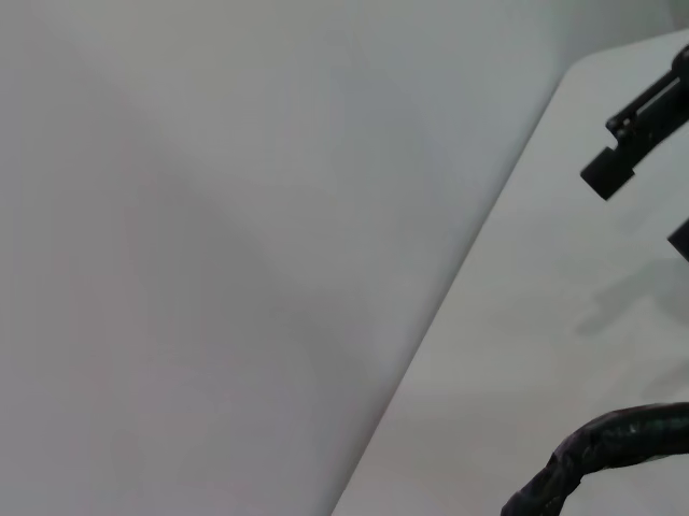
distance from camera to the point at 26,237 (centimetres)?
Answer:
30.3 cm
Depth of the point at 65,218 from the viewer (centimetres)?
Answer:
31.5 cm
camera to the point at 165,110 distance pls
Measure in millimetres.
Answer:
353 mm
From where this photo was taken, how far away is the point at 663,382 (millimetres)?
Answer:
364 mm
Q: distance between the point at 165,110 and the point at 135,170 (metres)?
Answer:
0.038 m
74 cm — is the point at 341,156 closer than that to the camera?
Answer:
yes
